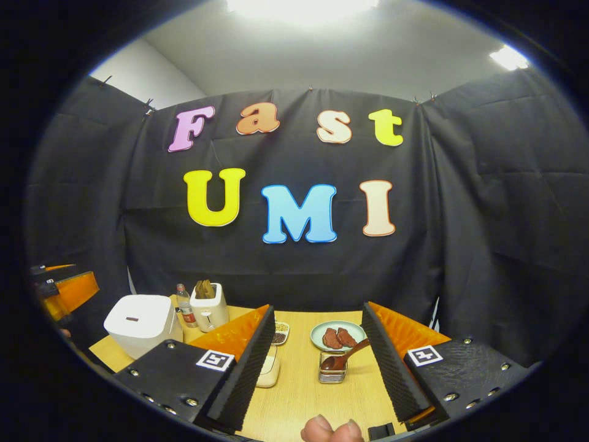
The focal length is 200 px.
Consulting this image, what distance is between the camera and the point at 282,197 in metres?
0.882

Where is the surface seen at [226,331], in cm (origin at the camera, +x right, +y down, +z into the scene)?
(-4.5, 7.7, 10.0)

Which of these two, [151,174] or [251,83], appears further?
[251,83]

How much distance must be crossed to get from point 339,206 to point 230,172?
1.752 feet

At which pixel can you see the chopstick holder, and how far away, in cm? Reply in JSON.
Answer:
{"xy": [331, 373], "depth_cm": 32.8}

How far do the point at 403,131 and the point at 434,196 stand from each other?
43.1 centimetres

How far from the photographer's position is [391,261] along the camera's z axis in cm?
83.3

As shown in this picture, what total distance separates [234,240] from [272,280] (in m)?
0.273

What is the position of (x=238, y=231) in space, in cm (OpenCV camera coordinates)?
(-25.7, 5.5, 88.4)

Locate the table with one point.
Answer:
(301,393)

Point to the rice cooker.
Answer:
[138,322]

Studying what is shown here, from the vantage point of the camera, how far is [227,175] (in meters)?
0.866

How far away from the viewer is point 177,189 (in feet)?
2.800

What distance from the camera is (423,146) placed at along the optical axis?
82.3 centimetres

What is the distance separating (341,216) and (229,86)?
6.934ft

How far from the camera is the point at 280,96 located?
0.869 meters

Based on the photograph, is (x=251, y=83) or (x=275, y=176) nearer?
(x=275, y=176)

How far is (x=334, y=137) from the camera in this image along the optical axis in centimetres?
87.1

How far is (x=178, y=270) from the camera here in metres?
0.869

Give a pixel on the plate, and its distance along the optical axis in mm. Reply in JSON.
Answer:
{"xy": [319, 334], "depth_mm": 580}

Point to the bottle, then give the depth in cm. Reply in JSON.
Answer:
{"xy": [184, 310], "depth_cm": 57.0}
